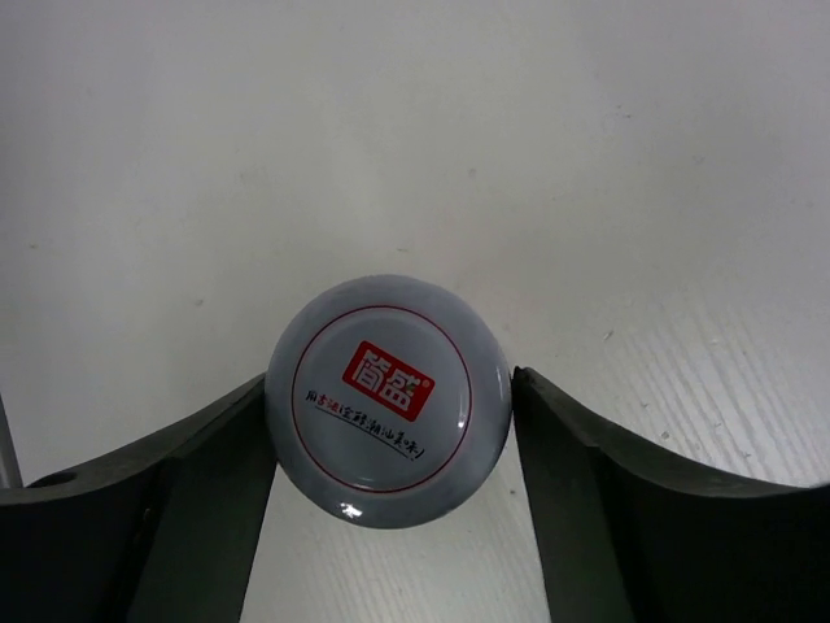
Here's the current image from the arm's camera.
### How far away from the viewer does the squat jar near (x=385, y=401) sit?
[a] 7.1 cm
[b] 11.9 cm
[b]

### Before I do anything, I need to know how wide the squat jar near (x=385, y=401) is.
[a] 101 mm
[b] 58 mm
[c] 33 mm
[b]

